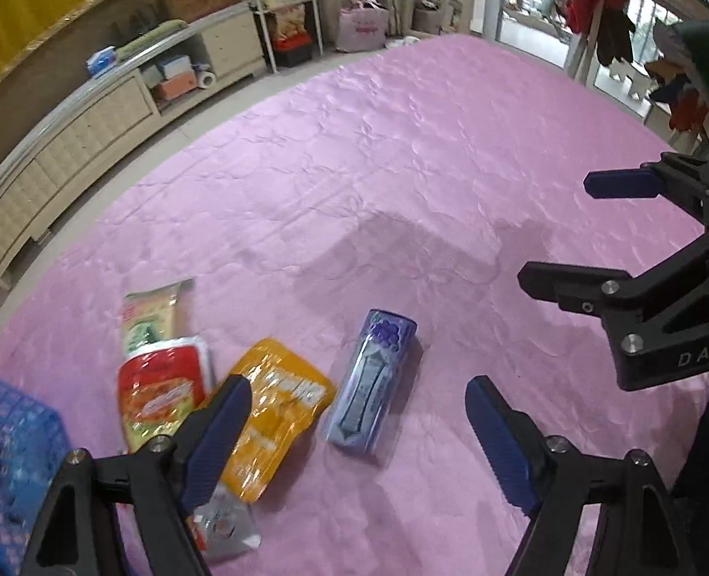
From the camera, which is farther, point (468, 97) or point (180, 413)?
point (468, 97)

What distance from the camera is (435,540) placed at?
126mm

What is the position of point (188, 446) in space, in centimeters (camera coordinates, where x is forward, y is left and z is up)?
(6.9, 4.4, -4.2)

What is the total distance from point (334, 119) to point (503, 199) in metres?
0.19

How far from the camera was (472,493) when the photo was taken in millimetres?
137

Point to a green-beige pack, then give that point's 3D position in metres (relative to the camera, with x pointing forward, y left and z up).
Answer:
[152, 316], at (0.191, 0.140, -0.019)

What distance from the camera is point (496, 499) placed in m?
0.13

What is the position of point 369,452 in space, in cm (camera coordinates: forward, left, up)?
(14.5, -0.7, -8.1)

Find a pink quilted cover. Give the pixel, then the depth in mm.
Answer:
(404,174), 255 mm

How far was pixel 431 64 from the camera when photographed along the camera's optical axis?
36.8 cm

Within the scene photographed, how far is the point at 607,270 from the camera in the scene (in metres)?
0.09

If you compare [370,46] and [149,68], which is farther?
[370,46]

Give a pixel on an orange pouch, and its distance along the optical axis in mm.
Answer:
[278,410], 163 mm

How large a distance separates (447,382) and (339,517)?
97 mm

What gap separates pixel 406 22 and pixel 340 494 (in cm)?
212.8

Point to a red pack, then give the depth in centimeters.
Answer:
(162, 389), 16.1 centimeters

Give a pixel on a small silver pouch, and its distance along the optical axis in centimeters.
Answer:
(225, 526), 13.2 centimeters

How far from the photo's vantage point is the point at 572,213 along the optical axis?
22.3 centimetres

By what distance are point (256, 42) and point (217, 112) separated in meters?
0.43

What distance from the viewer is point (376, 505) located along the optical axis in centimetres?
14.0

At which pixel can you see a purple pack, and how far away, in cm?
(372, 384), 15.7 cm

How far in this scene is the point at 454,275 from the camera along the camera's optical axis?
204 mm

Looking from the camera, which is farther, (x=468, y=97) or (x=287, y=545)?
(x=468, y=97)
